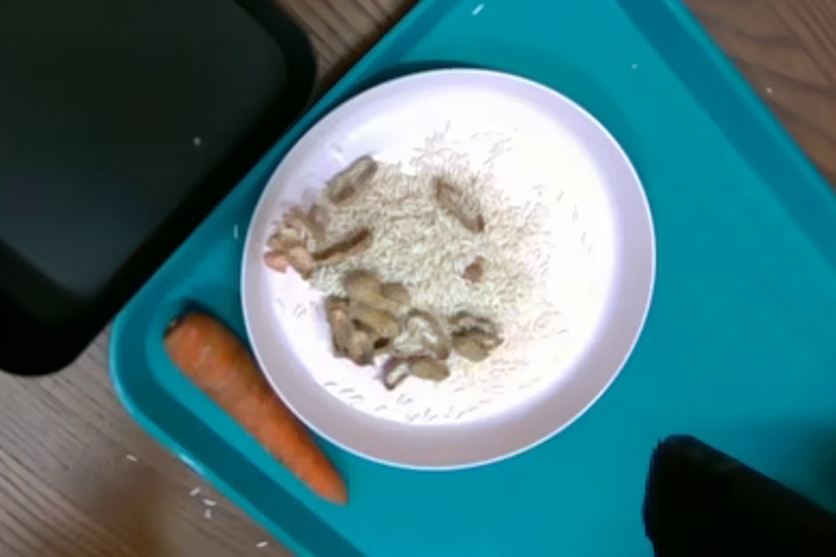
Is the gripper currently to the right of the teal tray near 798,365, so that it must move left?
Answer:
no
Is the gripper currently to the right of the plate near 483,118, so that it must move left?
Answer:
no
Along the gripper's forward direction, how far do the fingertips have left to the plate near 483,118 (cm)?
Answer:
22.6 cm
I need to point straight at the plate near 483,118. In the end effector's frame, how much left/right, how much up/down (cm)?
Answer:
right: 7.4 cm and down: 2.5 cm
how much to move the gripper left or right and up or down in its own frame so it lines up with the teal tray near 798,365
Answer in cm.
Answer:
right: 24.7 cm and down: 15.2 cm
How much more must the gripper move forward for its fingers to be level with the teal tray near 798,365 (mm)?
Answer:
214 mm
